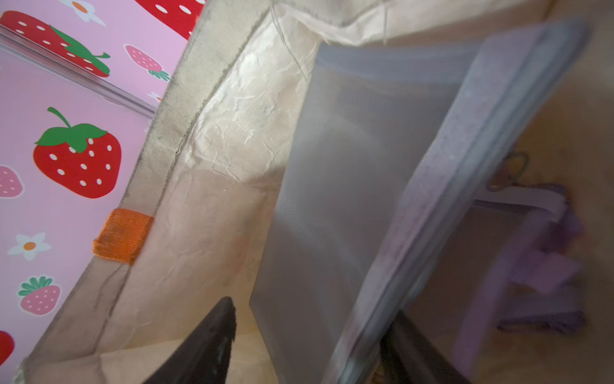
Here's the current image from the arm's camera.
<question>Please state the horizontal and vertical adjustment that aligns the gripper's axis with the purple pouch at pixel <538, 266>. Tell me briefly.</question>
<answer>I'd say 4.8 in to the right and 0.2 in up.</answer>
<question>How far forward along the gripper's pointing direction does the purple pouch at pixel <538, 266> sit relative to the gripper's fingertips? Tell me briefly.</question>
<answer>0.9 in ahead.</answer>
